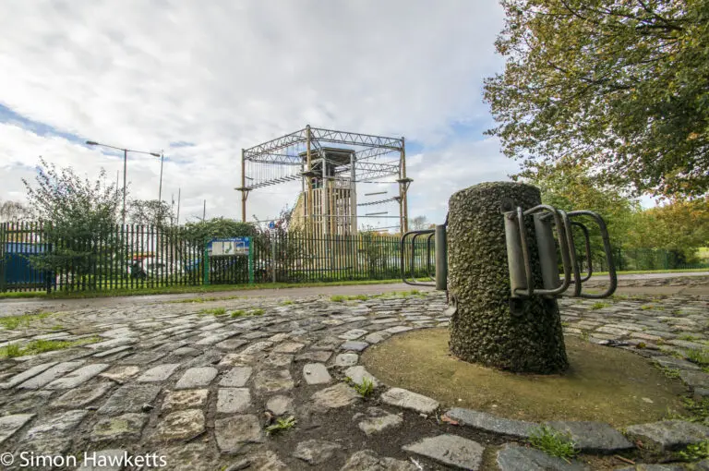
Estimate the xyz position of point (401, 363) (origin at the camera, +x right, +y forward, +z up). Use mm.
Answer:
(364, 2715, -998)

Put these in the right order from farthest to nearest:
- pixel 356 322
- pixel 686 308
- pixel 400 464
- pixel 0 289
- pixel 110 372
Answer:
pixel 0 289
pixel 686 308
pixel 356 322
pixel 110 372
pixel 400 464

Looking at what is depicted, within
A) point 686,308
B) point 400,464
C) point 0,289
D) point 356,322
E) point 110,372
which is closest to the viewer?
point 400,464

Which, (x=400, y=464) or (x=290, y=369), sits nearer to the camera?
(x=400, y=464)

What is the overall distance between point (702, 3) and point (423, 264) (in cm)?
1305

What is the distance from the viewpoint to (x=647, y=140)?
7059mm

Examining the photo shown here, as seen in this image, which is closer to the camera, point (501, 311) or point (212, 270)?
point (501, 311)

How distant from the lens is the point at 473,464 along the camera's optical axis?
58.9 inches

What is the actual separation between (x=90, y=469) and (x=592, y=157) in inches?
455

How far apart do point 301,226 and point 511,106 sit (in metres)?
11.8

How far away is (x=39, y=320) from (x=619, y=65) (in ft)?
35.7

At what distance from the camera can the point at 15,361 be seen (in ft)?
9.54

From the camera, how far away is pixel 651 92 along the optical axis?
5906 millimetres

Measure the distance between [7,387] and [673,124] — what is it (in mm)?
9371

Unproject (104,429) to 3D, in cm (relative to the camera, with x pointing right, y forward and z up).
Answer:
(-129, 179, -100)

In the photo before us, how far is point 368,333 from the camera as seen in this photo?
3658 mm

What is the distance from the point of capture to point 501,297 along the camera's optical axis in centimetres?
245

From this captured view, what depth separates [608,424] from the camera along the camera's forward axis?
5.82 ft

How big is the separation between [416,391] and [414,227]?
2063cm

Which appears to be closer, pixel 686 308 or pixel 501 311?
pixel 501 311

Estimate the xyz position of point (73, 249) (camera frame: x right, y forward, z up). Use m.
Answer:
(-8.19, 10.13, -0.42)

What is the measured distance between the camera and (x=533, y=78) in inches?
338

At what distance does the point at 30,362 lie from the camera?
2.87 m
